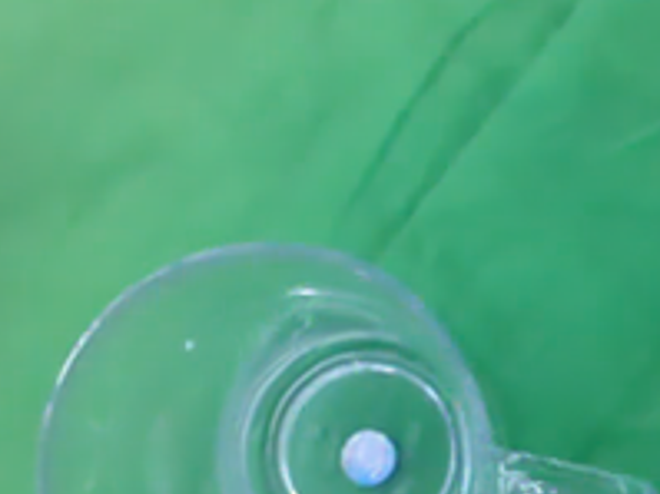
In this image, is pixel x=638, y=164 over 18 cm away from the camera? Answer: yes
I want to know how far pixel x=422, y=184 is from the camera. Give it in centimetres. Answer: 43.7 cm
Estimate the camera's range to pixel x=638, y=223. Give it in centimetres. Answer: 42.3 cm
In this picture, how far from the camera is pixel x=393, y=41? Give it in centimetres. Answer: 44.2 cm
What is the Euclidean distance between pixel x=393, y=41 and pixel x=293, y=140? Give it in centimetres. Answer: 4.1 cm
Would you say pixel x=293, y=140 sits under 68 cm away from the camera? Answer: yes
